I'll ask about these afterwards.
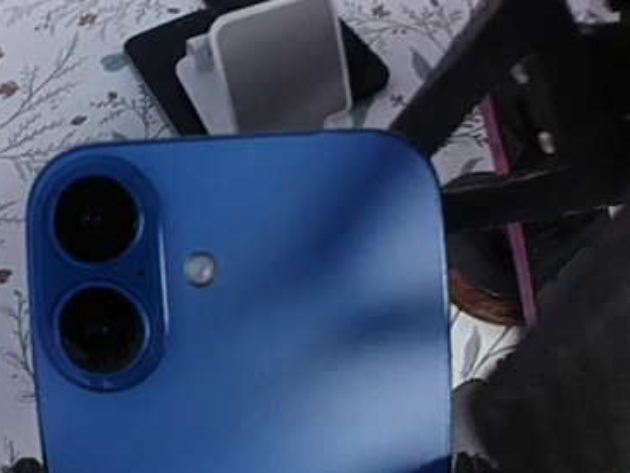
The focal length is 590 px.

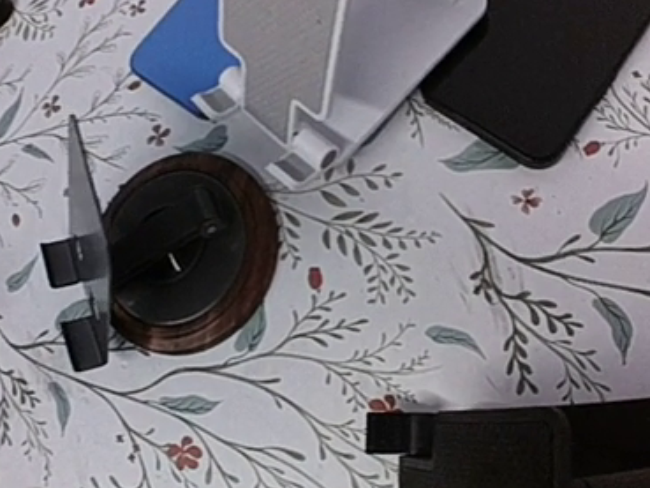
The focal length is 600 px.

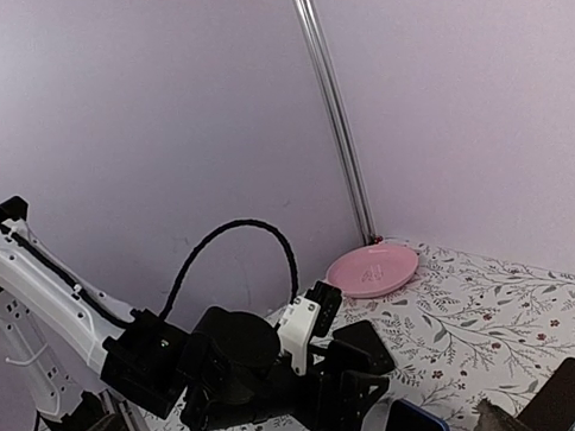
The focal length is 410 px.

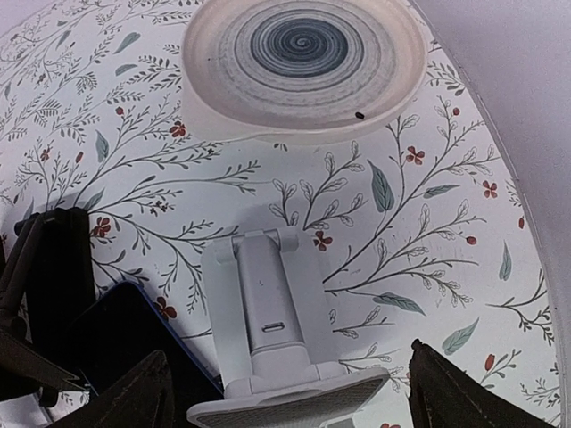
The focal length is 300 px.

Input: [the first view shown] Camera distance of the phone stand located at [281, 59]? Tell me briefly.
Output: That's 26.4 cm.
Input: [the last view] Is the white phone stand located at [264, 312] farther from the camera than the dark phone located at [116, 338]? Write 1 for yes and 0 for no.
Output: 0
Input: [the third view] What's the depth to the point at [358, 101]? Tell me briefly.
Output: Depth: 89.5 cm.
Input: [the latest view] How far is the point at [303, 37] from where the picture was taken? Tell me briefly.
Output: It's about 21.0 cm away.
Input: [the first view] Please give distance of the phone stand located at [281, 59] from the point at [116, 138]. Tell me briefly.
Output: Just about 12.7 cm.
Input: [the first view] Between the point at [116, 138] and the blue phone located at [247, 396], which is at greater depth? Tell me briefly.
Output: The point at [116, 138], it's more distant.
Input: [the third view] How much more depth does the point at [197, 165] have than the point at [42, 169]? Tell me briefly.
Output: The point at [197, 165] sits 16.8 cm further back.
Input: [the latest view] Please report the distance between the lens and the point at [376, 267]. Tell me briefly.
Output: Roughly 17.5 cm from the viewpoint.
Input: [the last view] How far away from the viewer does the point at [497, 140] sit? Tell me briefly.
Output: Close to 24.4 cm.
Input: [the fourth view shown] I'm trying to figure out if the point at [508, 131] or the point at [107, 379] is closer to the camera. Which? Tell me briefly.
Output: Going with the point at [107, 379].
